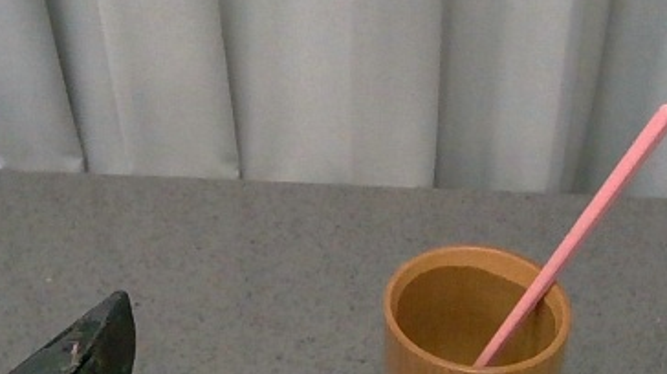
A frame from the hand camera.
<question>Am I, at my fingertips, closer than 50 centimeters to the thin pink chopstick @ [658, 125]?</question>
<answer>Yes</answer>
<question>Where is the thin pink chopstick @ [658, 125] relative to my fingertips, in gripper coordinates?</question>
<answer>11.1 centimeters right / 6.9 centimeters down / 18.2 centimeters forward</answer>
